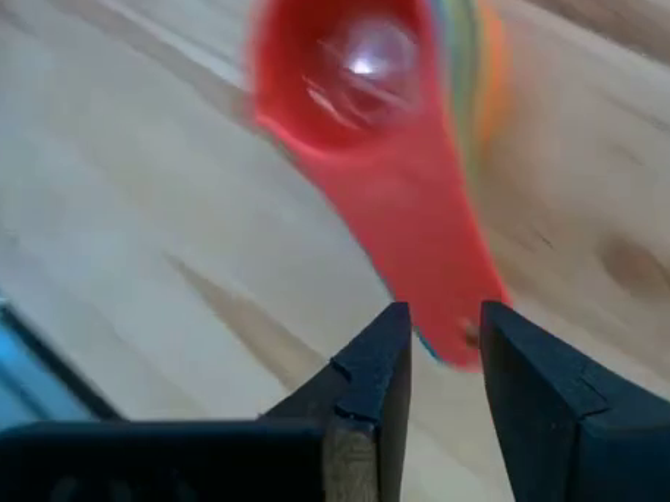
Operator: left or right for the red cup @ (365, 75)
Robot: left
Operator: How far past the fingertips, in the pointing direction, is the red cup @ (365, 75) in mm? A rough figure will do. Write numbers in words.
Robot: fifty-nine millimetres
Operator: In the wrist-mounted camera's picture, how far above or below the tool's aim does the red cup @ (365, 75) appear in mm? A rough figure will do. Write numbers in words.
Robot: fifty-two millimetres up
